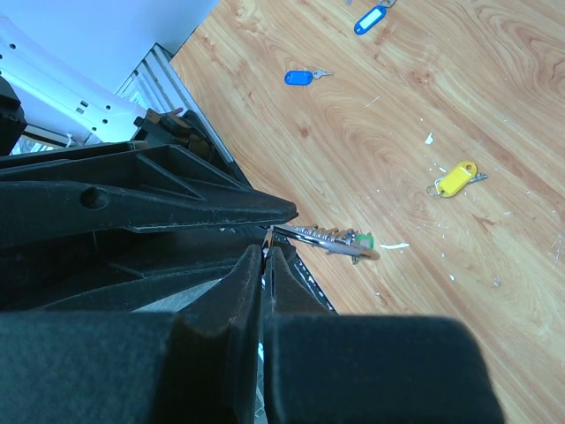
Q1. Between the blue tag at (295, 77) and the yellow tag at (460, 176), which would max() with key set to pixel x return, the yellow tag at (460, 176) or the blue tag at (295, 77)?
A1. The yellow tag.

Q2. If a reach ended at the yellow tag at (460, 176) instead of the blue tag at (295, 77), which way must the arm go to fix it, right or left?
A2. Left.

